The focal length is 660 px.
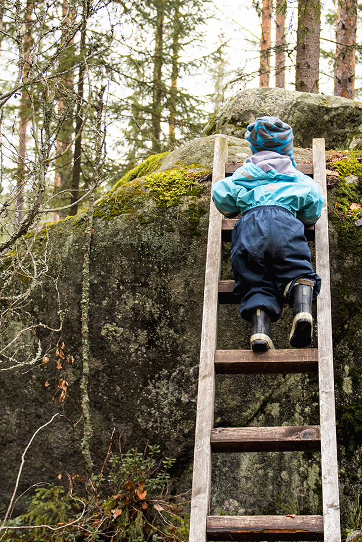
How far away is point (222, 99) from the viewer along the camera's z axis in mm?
13101

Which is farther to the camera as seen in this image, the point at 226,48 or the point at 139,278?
the point at 226,48

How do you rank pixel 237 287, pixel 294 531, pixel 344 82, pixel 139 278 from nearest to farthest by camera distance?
pixel 294 531
pixel 237 287
pixel 139 278
pixel 344 82

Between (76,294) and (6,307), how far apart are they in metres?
0.64

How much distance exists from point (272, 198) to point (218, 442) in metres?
1.68

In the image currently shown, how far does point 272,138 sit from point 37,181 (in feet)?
5.64

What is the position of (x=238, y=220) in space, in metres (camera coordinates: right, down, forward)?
(0.41, -0.37, 4.71)

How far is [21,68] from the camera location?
469 centimetres

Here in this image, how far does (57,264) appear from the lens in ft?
18.3

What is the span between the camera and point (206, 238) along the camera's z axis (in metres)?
5.29

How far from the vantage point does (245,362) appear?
3990 mm

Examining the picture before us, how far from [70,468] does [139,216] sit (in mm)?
2050

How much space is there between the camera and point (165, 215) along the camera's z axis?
5403mm

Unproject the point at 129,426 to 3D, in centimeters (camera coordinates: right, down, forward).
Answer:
(-38, 119, 520)

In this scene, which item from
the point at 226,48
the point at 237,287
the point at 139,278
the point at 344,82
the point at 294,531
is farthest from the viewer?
the point at 226,48

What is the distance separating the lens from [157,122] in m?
12.9

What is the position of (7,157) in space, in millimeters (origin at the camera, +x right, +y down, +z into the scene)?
(-1163, -779, 4670)

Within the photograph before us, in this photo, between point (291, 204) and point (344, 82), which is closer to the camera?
point (291, 204)

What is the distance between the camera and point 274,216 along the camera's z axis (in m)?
4.35

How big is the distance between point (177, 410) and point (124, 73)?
27.5 ft

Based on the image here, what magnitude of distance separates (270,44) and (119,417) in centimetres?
1207

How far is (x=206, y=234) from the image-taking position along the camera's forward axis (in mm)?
5295

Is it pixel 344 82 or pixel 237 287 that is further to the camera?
pixel 344 82
